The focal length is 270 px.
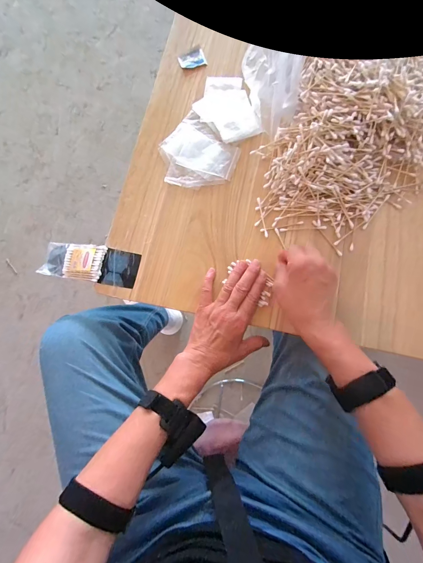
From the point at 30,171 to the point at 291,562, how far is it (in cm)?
137.4

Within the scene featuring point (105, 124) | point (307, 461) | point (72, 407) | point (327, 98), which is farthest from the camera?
point (105, 124)

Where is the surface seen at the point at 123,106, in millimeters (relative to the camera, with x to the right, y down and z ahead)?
(-371, -736, 1132)

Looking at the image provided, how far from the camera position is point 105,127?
1.12 m

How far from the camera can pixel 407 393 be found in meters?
0.86

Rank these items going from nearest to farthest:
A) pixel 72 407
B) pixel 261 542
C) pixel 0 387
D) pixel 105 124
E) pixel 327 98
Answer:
pixel 261 542 < pixel 72 407 < pixel 327 98 < pixel 0 387 < pixel 105 124

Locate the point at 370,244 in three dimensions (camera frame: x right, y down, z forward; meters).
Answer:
(0.252, -0.059, 0.425)

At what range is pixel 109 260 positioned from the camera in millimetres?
451

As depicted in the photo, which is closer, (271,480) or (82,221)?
(271,480)

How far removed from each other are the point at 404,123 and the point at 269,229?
0.26 meters

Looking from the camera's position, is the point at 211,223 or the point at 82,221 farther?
the point at 82,221

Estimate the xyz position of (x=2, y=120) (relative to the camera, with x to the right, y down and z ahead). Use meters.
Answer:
(-0.906, -0.699, 1.163)

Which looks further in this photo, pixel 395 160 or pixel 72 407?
pixel 395 160

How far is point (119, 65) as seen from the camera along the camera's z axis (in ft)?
3.97

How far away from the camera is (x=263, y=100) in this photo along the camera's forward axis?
0.41m

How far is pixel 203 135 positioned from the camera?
1.588 feet

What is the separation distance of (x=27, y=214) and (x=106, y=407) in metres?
0.99

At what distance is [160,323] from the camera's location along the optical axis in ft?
2.42

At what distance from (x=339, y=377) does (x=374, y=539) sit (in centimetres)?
21.8

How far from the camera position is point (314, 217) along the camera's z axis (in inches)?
17.17

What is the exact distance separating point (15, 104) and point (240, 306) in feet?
4.74

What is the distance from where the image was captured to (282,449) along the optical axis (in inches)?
14.34

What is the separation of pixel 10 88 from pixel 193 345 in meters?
1.51
